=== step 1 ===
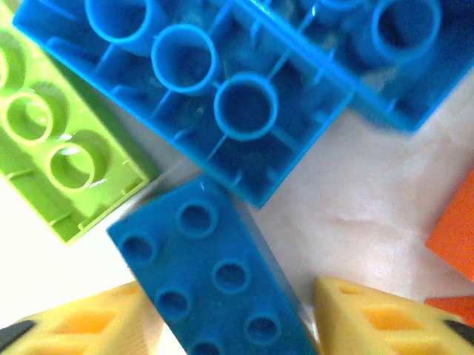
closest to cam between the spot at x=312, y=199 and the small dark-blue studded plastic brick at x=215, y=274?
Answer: The small dark-blue studded plastic brick at x=215, y=274 is closer to the camera.
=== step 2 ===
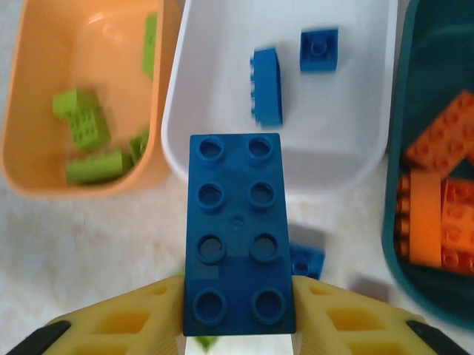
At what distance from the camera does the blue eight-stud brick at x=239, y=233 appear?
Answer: Somewhere near 3.5 in.
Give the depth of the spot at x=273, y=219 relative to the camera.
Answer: 3.6 in from the camera.
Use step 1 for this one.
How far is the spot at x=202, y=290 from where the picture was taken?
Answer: Around 2.7 in.
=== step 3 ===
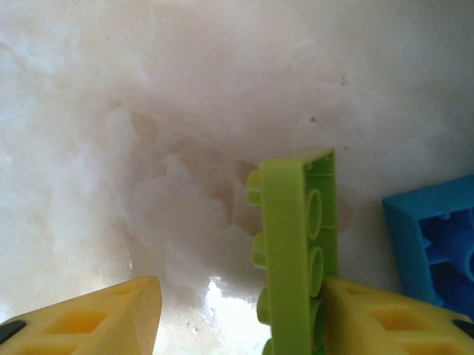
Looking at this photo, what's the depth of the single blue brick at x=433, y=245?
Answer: The camera is 3.0 in from the single blue brick at x=433, y=245.
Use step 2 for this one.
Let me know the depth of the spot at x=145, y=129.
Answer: Roughly 12.0 in.
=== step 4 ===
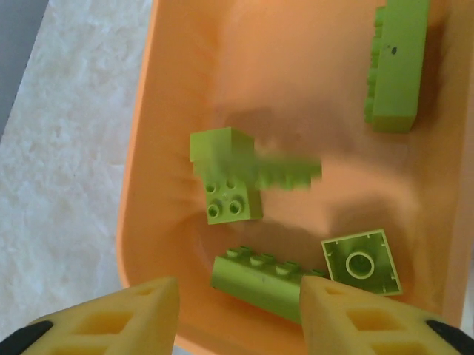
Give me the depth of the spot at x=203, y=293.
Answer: 7.2 in.
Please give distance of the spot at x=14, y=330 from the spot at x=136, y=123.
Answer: Best guess: 12.0 in.
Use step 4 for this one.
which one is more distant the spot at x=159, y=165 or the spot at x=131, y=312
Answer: The spot at x=159, y=165 is further away.
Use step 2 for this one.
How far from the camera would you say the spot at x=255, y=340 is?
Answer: 9.6 in or so.
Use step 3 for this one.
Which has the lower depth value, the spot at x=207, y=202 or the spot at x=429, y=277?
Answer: That's the spot at x=429, y=277.
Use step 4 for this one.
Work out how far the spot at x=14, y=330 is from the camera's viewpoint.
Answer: The spot at x=14, y=330 sits about 12.4 in away.
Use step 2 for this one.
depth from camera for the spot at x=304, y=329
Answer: Somewhere near 2.9 in.
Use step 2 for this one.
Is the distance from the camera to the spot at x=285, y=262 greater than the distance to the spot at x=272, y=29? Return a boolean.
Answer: False
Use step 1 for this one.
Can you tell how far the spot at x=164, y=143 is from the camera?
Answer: It's about 3.4 in away.
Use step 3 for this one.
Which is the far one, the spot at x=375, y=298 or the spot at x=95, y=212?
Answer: The spot at x=95, y=212 lies farther out.
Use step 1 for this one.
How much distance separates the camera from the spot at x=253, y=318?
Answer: 2.6 in.
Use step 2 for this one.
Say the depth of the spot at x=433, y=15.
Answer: The camera is 8.9 in from the spot at x=433, y=15.
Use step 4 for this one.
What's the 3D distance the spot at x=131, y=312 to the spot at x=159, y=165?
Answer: roughly 5.0 in
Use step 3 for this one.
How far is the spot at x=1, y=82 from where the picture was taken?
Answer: Close to 3.6 in.
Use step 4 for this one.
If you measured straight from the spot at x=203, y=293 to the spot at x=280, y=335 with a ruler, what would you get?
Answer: 2.2 in or so.
